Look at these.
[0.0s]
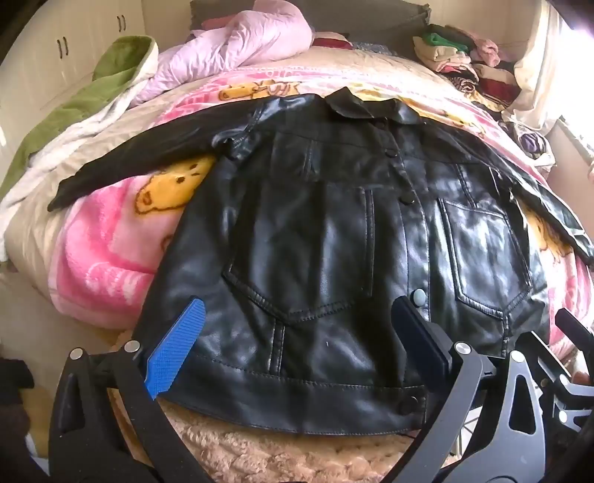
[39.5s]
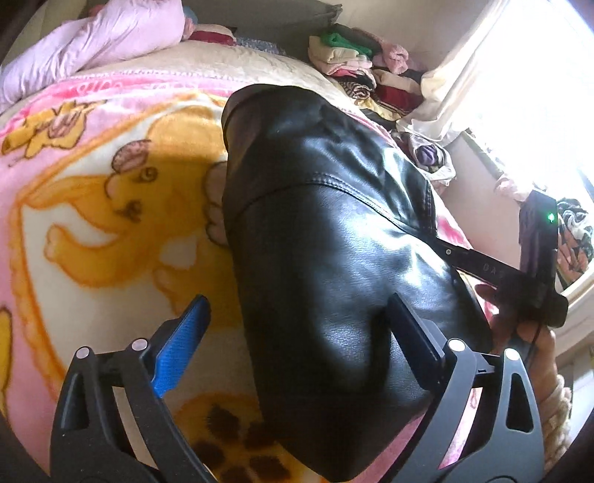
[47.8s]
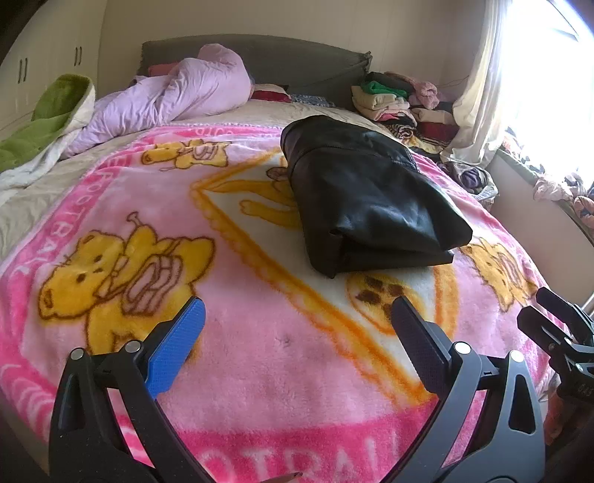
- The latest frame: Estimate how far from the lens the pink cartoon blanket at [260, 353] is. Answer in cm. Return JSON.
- {"result_cm": 15.1}
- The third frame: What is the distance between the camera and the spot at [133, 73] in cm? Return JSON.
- {"result_cm": 137.4}
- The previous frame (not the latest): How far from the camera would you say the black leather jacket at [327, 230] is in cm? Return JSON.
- {"result_cm": 11.7}
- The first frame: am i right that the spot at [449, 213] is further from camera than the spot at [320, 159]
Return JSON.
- {"result": false}
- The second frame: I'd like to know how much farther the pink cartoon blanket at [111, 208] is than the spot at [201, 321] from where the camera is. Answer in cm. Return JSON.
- {"result_cm": 5.5}
